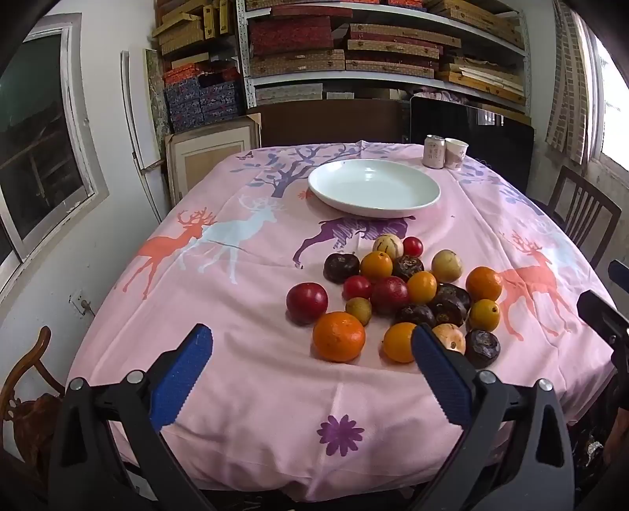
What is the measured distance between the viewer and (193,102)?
1201 millimetres

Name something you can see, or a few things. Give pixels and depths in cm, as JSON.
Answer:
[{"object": "big orange", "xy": [339, 341], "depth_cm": 18.6}, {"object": "pink deer-print tablecloth", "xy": [244, 314], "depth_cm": 24.6}, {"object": "empty white plate", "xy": [374, 188], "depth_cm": 46.5}]

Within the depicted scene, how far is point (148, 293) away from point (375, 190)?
43.6 centimetres

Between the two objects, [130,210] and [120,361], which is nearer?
[120,361]

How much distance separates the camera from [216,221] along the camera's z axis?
15.85 inches

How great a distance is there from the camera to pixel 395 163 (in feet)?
1.67

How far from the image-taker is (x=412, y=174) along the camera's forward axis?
0.47 metres

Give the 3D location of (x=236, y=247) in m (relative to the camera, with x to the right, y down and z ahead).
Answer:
(-0.108, -0.017, 0.342)

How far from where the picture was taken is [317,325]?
7.79 inches

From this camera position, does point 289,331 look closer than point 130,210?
Yes

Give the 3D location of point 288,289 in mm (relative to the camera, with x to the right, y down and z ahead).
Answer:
(-26, 35, 277)

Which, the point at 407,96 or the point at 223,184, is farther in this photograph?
the point at 407,96

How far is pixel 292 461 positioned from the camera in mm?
124

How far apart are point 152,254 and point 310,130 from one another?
1.19 m

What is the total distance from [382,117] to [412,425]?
1.43 meters

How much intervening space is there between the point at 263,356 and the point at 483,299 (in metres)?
0.23

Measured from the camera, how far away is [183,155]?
49.82 inches

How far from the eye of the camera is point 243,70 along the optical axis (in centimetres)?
104.1
